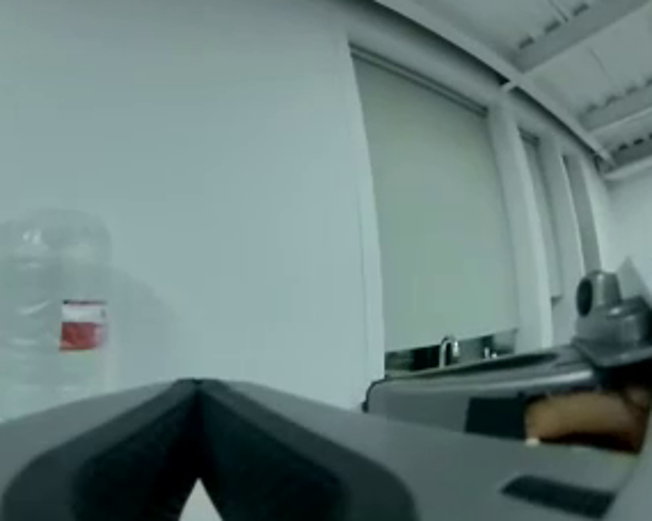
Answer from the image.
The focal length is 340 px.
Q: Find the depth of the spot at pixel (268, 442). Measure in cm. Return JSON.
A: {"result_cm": 7.4}
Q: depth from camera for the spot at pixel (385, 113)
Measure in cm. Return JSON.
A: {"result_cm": 191.8}
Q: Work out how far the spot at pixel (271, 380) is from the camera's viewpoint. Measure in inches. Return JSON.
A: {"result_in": 42.3}
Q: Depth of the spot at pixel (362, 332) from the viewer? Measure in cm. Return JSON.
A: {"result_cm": 132.9}
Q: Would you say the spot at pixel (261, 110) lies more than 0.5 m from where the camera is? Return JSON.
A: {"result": true}
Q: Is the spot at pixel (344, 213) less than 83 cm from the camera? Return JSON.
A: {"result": false}
